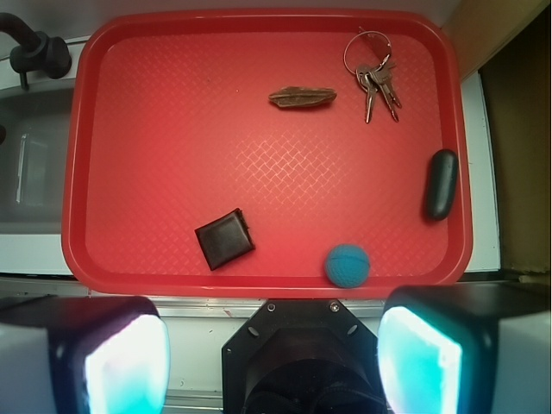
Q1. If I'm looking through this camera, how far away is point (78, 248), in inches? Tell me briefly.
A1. I'd estimate 11.3 inches.

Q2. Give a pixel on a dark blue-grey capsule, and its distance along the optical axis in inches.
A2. (440, 184), 10.8 inches

